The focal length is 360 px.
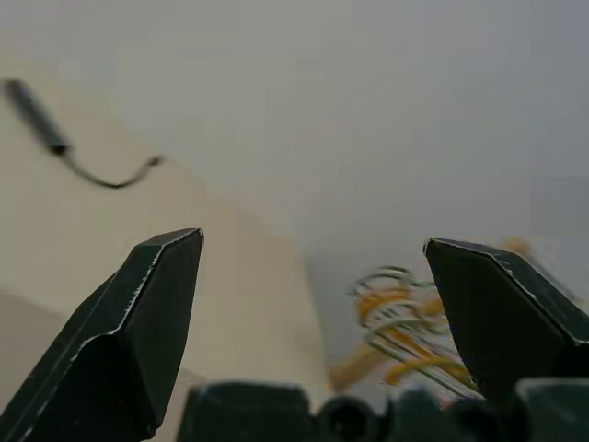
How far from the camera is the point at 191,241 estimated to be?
95mm

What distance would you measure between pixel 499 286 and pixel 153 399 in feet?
0.231

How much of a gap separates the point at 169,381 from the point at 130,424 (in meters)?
0.012

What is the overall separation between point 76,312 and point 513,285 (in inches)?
3.17

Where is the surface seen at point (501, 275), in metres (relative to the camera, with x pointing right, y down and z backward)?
(0.042, 0.011, -0.072)

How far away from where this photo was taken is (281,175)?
0.685 meters

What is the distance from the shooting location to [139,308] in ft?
0.205

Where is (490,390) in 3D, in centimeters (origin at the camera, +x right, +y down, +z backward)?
(4.2, 3.5, -7.4)

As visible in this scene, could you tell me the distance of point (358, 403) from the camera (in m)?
0.061

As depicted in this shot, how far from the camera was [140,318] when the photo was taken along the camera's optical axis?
62mm

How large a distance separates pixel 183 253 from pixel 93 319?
29mm

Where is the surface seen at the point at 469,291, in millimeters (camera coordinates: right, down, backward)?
(41, 16, -81)

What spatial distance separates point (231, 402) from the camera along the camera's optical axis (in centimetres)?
5.1

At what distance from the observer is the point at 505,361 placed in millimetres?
69

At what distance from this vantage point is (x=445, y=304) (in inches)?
3.69

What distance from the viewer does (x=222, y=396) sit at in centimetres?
5.1
